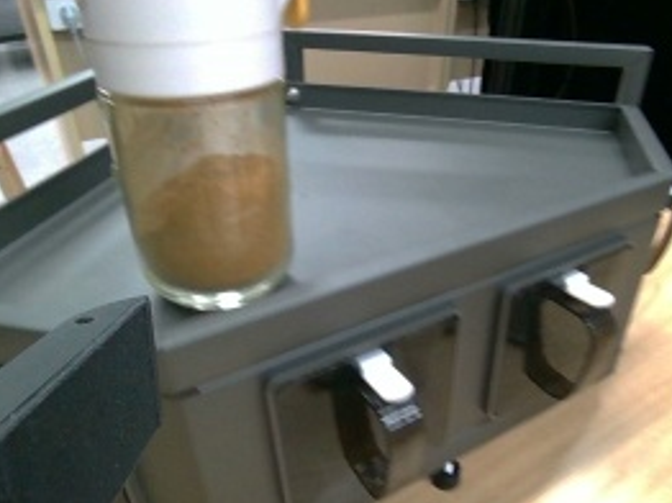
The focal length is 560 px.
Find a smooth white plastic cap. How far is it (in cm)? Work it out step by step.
Location: (180, 29)
Opposite edges: (85, 35), (280, 35)
Apparent size = 280 - 85 = 195 px
True size ~ 5.9 cm
Depth = focal length * true size / apparent size = 560 * 5.9 / 195 = 16.9 cm
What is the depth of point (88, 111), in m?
1.550
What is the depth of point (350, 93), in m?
0.446
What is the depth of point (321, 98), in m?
0.452
